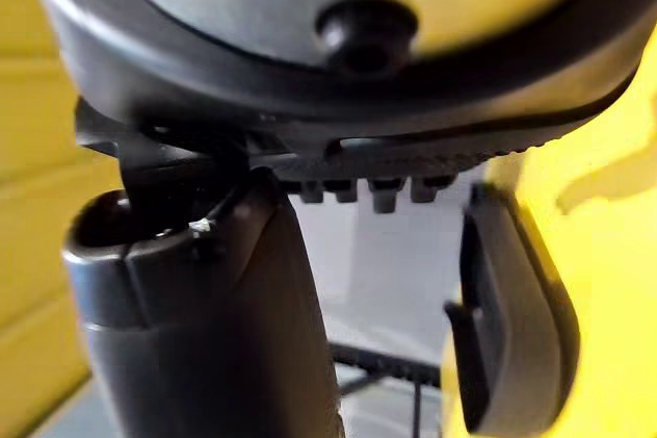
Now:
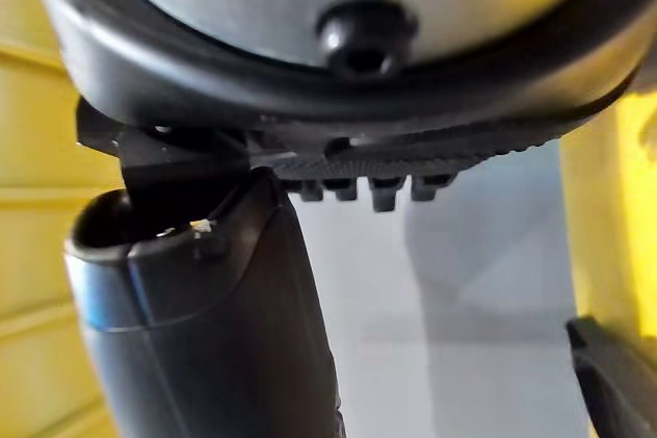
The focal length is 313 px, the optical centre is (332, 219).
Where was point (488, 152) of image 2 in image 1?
on the gripper
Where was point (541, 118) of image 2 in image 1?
on the gripper
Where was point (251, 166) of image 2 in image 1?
on the gripper
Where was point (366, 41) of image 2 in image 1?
on the gripper
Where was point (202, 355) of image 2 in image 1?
on the gripper
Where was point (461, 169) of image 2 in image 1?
on the gripper
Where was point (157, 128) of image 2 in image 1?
on the gripper
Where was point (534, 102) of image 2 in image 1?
on the gripper
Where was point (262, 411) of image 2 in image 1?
on the gripper
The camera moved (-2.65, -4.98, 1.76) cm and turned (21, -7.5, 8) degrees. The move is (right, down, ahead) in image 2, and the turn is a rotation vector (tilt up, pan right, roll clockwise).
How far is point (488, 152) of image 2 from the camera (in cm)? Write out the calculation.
In image 1: it moves with the camera, so can't triangulate
Depth ≈ 6.3 cm
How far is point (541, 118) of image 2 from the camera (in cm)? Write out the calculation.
In image 1: it moves with the camera, so can't triangulate
Depth ≈ 5.3 cm
